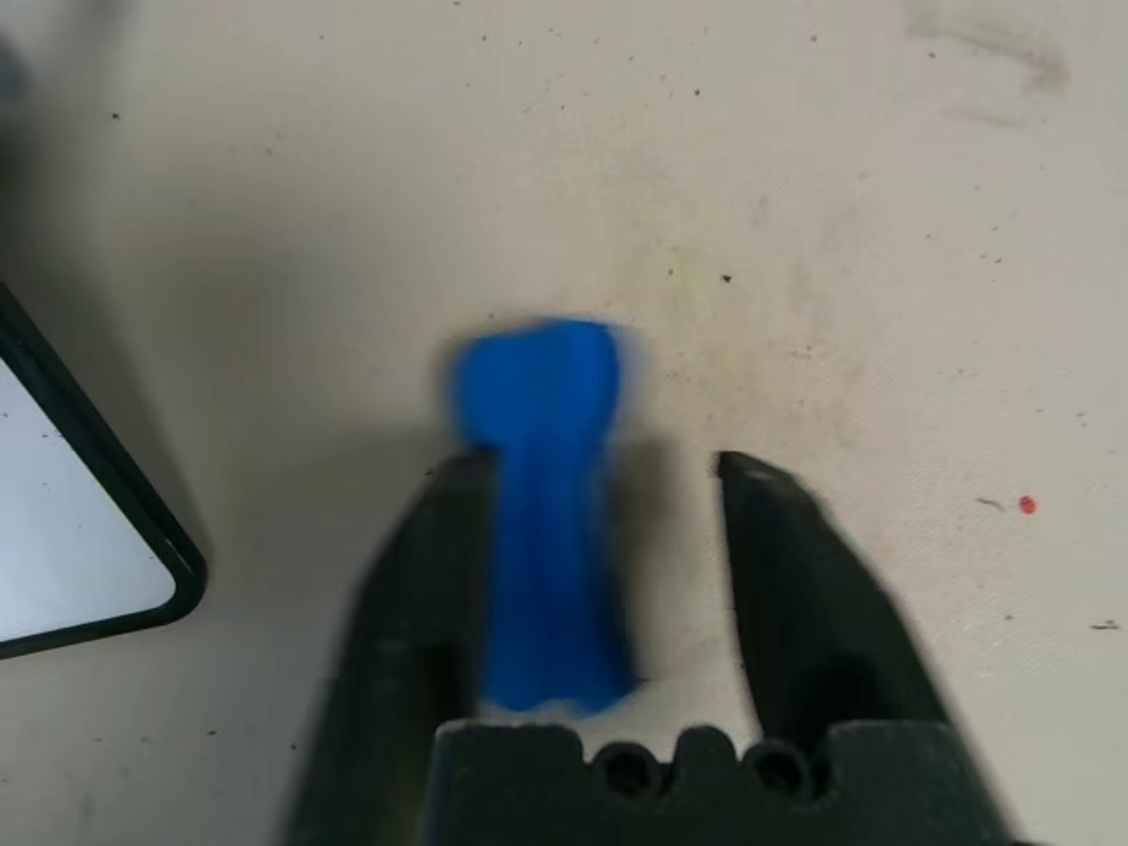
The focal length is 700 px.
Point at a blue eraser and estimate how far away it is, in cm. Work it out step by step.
Position in the image: (534, 388)
Endpoints: (535, 327), (548, 700)
Size in pixels = √((548 - 535)² + (700 - 327)²) = 373 px
Real size ≈ 7.4 cm
Distance from the camera = focal length × real size / size in pixels = 700 × 7.4 / 373 = 13.9 cm
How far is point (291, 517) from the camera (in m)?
0.146
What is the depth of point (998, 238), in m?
0.134
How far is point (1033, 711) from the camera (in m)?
0.124
